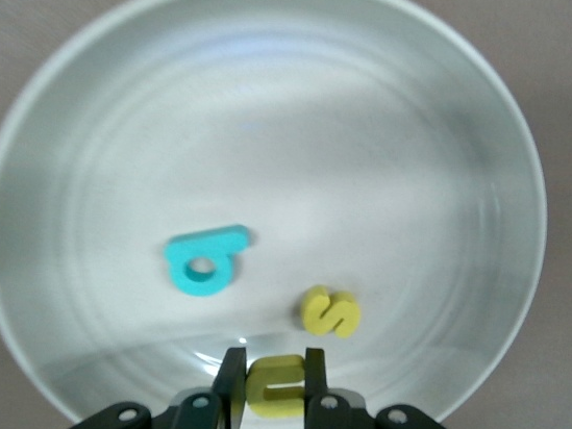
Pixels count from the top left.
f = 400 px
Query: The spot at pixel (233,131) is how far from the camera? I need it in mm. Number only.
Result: 148
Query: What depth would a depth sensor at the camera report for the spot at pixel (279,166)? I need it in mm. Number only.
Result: 153
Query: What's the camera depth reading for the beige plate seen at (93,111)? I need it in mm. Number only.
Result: 133
